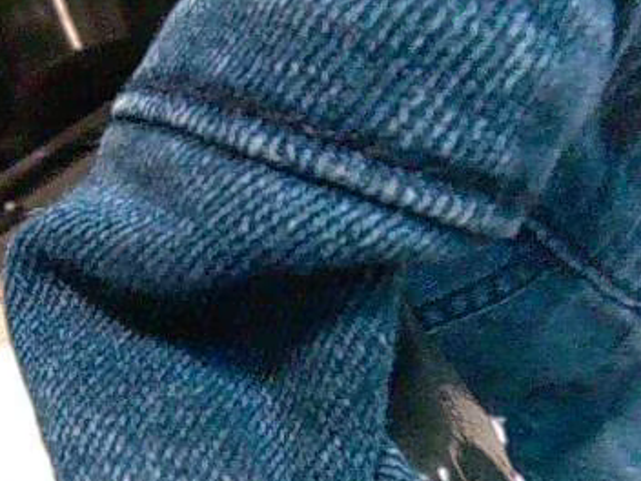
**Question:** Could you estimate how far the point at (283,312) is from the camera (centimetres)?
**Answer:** The camera is 6.2 centimetres from the point at (283,312).

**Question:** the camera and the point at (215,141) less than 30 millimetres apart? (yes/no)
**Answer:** no

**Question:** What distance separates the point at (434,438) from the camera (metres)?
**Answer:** It's about 0.068 metres away.

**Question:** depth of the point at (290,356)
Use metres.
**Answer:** The point at (290,356) sits about 0.062 metres away.

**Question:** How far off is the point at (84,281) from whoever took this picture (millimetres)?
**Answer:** That's 61 millimetres.

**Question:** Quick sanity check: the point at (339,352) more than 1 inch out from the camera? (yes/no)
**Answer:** yes

